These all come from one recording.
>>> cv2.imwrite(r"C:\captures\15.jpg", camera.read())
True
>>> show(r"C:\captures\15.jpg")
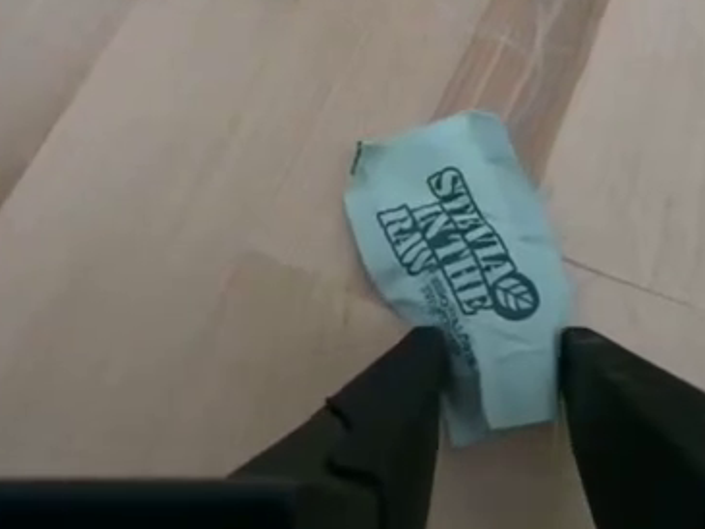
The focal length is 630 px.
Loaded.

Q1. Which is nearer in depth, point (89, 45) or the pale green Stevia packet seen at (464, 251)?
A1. pale green Stevia packet seen at (464, 251)

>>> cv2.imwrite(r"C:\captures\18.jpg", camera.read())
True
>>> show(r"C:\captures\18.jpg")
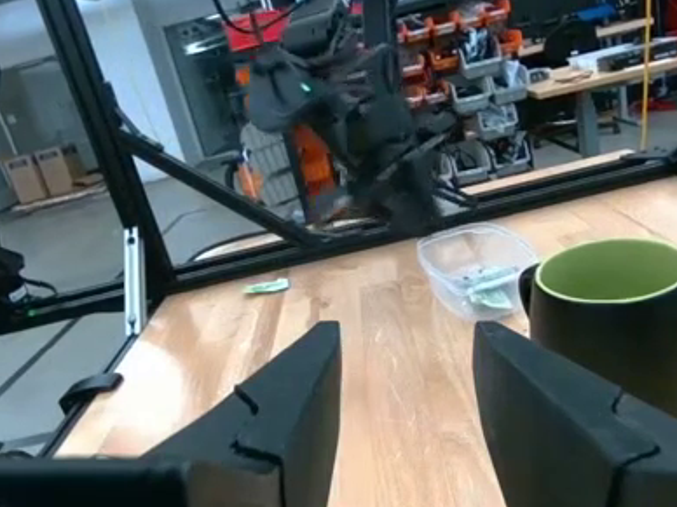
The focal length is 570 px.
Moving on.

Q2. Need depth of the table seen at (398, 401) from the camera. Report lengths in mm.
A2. 427

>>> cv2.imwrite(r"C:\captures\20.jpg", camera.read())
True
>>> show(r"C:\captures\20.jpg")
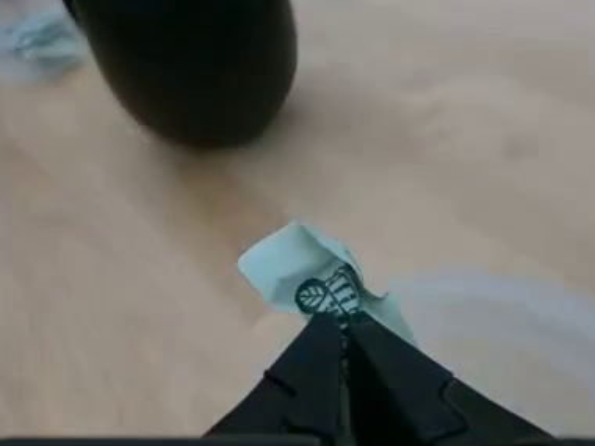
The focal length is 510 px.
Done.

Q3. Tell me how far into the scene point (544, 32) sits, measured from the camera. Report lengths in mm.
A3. 293

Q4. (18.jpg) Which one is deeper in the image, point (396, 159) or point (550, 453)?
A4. point (396, 159)

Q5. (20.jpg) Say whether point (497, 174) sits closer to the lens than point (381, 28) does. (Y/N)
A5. Y

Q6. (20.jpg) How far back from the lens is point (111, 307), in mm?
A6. 223

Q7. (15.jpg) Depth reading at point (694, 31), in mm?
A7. 121

